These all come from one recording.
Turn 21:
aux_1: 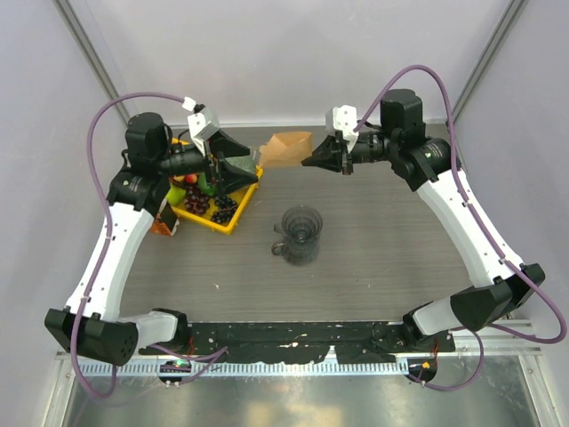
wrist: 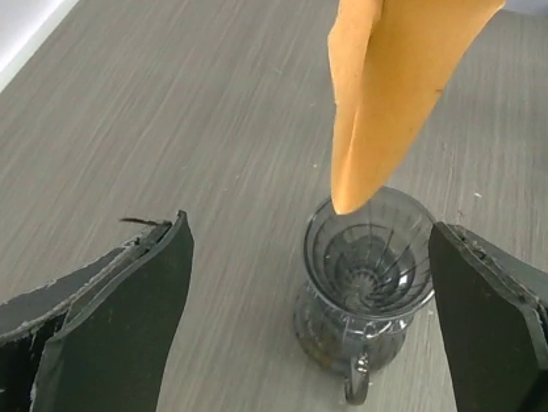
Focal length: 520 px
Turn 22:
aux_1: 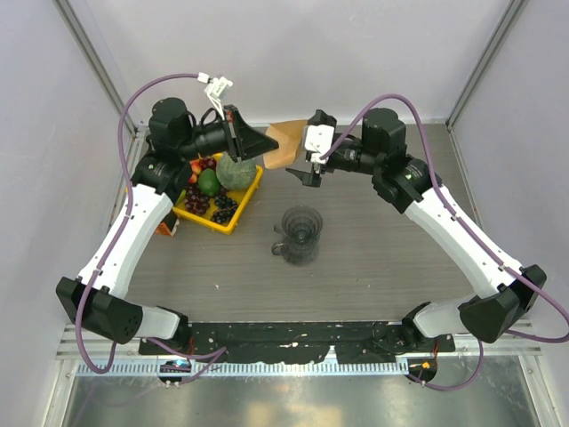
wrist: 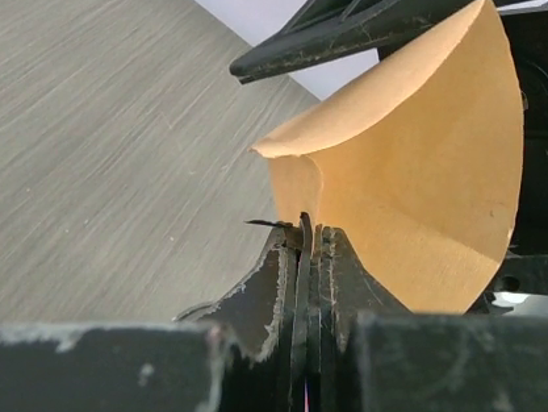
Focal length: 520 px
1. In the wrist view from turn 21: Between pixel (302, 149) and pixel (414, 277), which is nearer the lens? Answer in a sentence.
Comparing how far pixel (414, 277) and pixel (302, 149) are from the camera, the nearer is pixel (414, 277).
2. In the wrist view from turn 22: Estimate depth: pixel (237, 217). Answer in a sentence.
Seen from the camera, pixel (237, 217) lies at a depth of 64.9 cm.
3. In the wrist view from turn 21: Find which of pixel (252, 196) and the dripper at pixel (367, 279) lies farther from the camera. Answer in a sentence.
Comparing the dripper at pixel (367, 279) and pixel (252, 196), the more distant object is pixel (252, 196).
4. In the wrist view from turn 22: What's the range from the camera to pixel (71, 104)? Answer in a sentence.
Pixel (71, 104) sits 61.5 cm from the camera.
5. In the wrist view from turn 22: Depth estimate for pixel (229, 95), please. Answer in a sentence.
Along the camera's viewing axis, pixel (229, 95) is 74.6 cm out.
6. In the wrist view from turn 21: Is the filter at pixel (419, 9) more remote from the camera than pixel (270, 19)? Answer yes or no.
no
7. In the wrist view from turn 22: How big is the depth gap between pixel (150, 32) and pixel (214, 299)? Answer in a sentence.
Depth-wise, pixel (150, 32) exceeds pixel (214, 299) by 15.0 cm.
